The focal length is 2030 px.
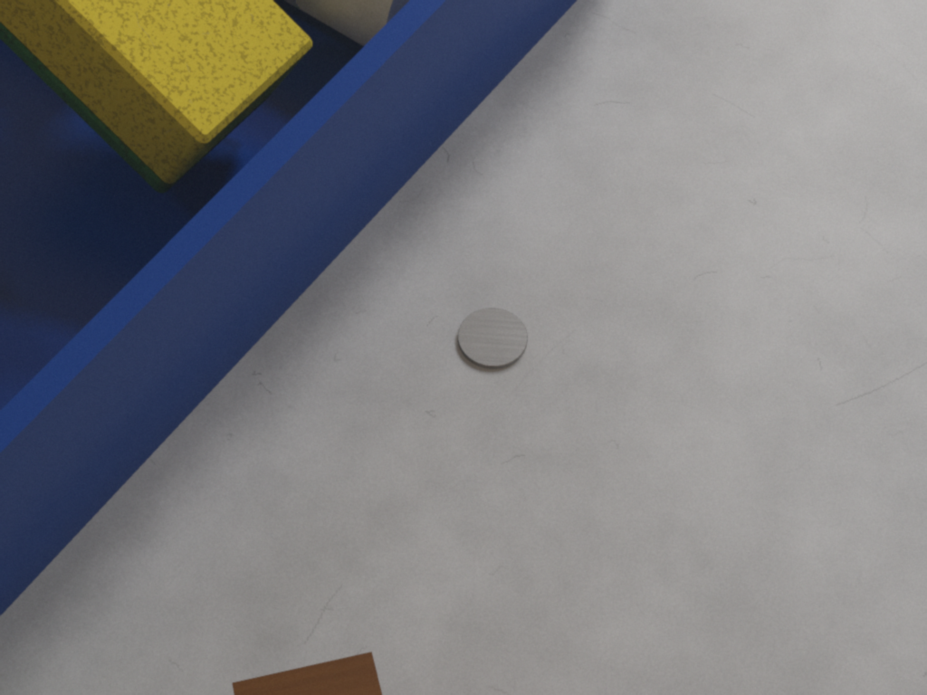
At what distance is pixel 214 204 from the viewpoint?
23.90 inches

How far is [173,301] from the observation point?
601 millimetres

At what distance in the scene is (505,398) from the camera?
661 mm

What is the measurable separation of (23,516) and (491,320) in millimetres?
171

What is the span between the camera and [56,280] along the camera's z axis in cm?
67.8

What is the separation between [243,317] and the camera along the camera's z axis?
0.65m

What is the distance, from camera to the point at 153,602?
0.62m

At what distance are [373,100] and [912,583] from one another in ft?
0.74

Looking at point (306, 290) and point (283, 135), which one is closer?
point (283, 135)

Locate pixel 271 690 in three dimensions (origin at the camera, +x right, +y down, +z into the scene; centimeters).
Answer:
(-5.3, 9.5, 56.2)

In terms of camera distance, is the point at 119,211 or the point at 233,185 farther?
the point at 119,211

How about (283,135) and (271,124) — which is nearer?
(283,135)

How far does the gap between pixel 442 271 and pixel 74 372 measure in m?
0.16

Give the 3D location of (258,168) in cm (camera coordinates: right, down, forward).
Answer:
(-6.2, -5.4, 61.5)

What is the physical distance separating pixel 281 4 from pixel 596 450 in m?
0.21

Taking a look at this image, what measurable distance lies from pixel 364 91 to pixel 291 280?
7.1 cm

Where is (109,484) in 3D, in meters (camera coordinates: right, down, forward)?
(-0.110, 0.043, 0.631)

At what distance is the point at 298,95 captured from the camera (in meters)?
0.72

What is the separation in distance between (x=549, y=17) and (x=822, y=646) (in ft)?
0.84

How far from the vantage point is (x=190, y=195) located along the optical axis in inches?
27.48

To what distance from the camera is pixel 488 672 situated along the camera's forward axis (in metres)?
0.61
